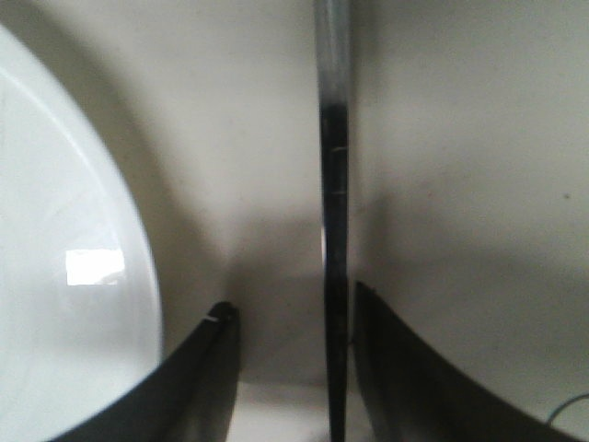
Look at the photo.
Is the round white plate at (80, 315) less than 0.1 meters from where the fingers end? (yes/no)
yes

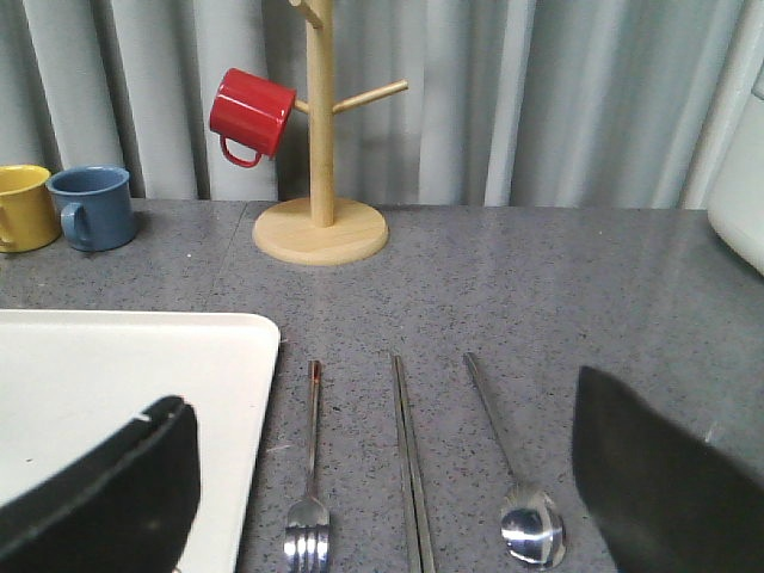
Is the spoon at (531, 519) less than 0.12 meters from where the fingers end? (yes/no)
no

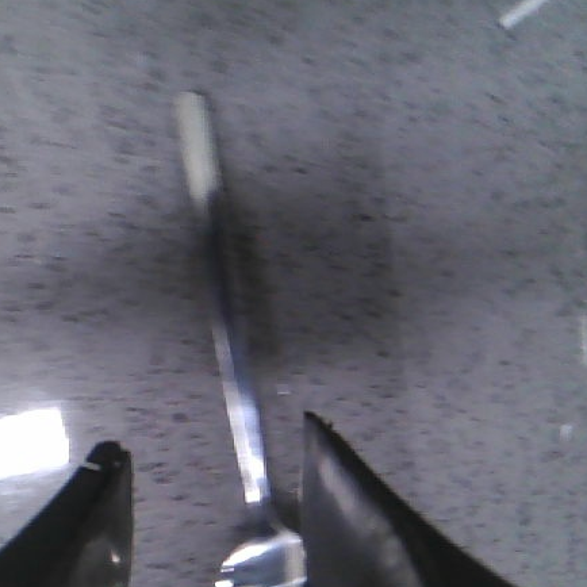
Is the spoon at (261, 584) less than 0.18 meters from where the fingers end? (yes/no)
yes

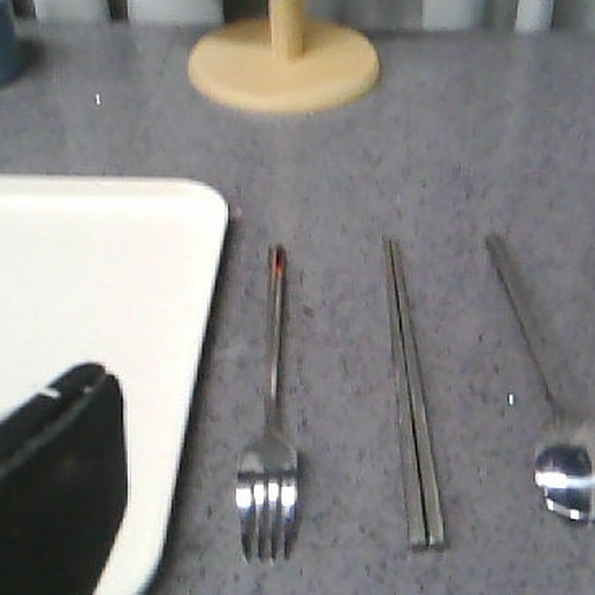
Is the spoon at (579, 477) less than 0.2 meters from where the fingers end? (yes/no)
no

